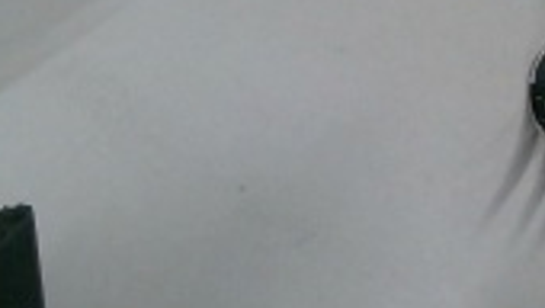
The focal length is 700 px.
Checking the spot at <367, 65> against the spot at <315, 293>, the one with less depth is the spot at <315, 293>.
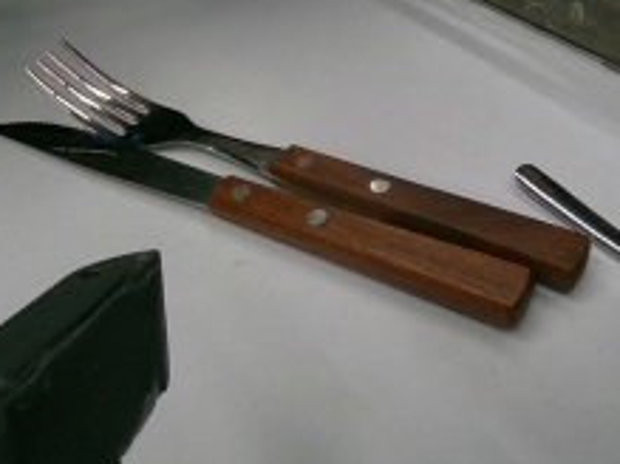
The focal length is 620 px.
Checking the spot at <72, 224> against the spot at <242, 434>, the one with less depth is the spot at <242, 434>.
